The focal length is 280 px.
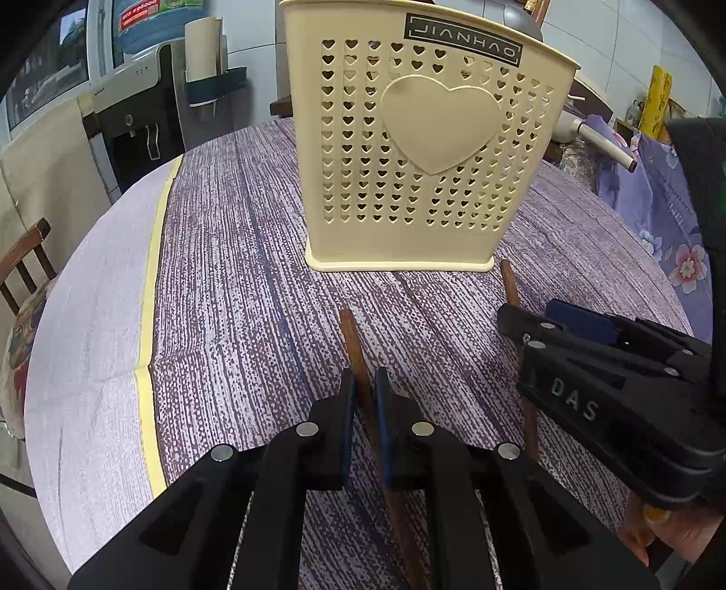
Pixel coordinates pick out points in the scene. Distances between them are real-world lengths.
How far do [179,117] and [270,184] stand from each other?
1.666 feet

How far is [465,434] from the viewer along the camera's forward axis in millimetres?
114

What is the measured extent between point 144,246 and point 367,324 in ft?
0.665

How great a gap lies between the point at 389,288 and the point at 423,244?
3.4cm

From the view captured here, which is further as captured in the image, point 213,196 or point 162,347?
point 213,196

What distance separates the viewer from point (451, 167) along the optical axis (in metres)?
0.119

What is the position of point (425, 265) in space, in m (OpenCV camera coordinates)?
(0.039, -0.025, 0.175)

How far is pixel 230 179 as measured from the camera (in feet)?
0.820

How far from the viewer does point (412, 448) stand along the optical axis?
0.072m

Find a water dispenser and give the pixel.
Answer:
[132, 114]

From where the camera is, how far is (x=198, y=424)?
0.351 ft

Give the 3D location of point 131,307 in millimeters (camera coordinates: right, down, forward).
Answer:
(-161, 2, 144)

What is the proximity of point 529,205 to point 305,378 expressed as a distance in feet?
0.942

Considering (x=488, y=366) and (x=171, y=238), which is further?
(x=171, y=238)

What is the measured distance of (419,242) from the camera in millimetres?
161

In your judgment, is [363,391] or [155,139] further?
[155,139]

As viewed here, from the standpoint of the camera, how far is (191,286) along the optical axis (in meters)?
0.159

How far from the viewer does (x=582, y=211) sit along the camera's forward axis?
0.905 ft
